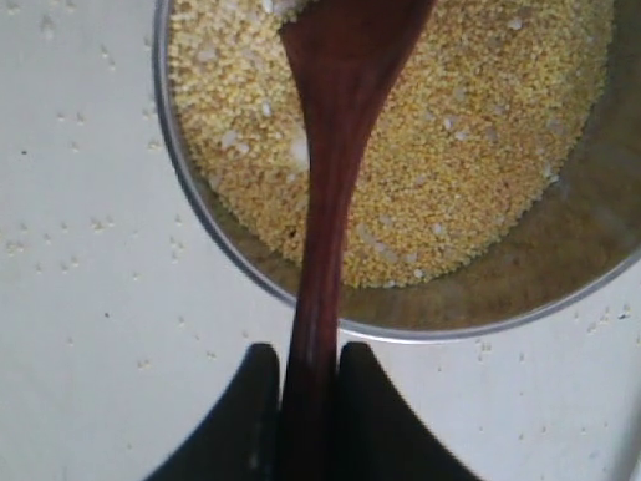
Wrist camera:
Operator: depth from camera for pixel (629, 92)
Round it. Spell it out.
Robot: seventeen centimetres
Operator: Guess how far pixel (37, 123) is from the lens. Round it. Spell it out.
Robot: nineteen centimetres
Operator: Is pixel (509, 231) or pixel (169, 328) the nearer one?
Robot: pixel (509, 231)
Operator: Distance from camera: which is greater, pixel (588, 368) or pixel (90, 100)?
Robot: pixel (588, 368)
